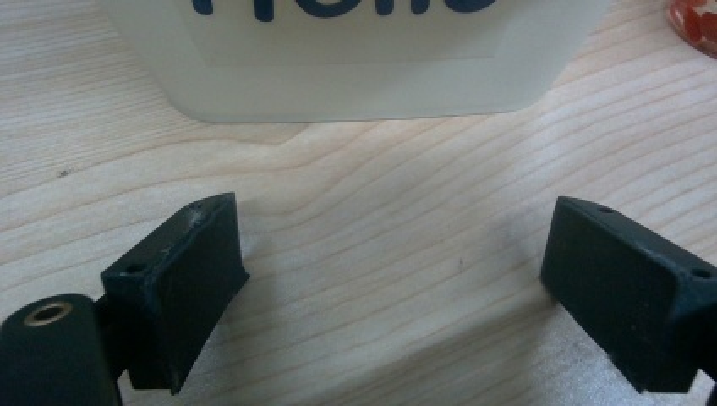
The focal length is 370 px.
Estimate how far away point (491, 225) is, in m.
0.107
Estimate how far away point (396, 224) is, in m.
0.108
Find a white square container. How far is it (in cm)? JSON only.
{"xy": [335, 61], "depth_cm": 9.8}
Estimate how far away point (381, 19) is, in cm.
8.7
